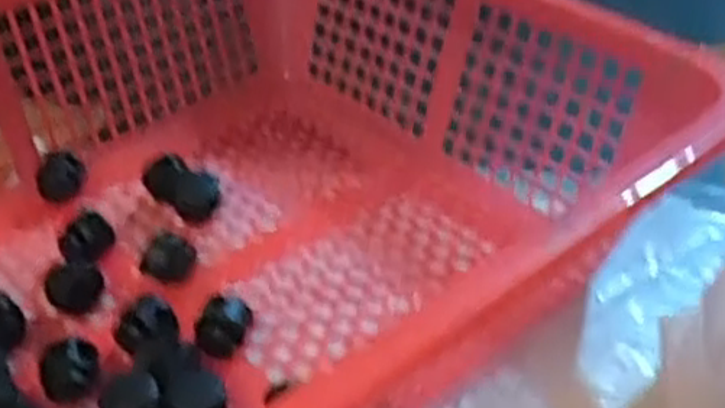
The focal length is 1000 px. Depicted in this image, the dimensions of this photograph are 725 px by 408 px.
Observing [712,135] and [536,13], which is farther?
[536,13]

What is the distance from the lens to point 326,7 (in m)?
0.405

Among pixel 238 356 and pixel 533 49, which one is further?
pixel 533 49

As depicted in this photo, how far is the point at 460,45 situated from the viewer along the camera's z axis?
36.2cm

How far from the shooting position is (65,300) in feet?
1.023

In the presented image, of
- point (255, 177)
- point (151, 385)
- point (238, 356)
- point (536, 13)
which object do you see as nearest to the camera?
point (151, 385)

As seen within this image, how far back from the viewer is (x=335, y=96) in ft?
1.329

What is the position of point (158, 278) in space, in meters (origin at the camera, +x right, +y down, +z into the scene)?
(-0.066, 0.024, 0.320)

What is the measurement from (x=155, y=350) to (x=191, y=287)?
0.133 ft

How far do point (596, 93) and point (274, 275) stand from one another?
122mm

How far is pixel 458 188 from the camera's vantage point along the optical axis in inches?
14.70

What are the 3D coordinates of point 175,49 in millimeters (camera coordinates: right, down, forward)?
(-74, -61, 393)

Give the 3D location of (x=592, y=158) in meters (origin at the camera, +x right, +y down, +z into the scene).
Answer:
(0.076, -0.015, 0.335)

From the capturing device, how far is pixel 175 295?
1.042ft

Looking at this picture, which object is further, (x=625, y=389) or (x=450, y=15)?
(x=450, y=15)

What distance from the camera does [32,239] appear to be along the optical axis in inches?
13.55

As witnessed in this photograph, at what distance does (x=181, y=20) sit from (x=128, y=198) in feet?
0.259

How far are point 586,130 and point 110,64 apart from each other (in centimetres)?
17.7

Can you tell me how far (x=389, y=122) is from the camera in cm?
39.0

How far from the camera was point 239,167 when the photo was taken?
0.377 meters

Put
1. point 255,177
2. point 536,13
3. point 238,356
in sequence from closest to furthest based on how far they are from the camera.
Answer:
point 238,356 < point 536,13 < point 255,177

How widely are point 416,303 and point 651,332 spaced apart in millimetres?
75
